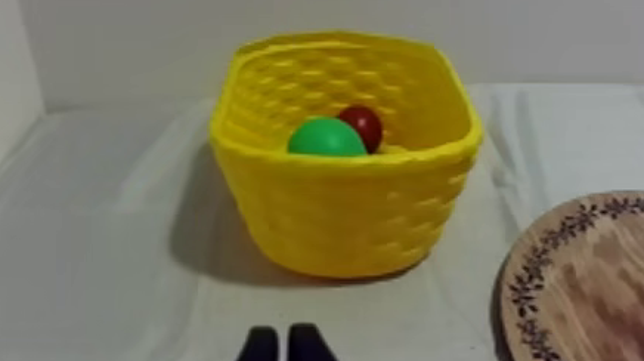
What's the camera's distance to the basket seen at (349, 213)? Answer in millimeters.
362 millimeters

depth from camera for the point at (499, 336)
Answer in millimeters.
352 millimeters

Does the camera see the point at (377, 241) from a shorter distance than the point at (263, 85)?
yep

